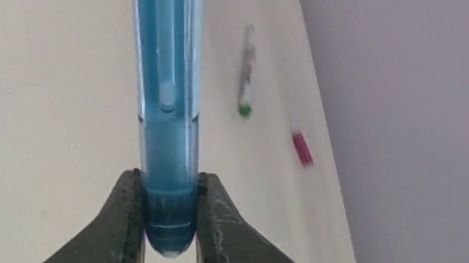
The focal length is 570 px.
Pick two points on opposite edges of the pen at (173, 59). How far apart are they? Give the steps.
Physical span ≈ 1.3 cm
Endpoints: (137, 59), (199, 59)
Span in pixels = 199 - 137 = 62 px
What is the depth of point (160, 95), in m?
0.117
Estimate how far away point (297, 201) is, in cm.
60.1
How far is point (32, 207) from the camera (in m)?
0.256
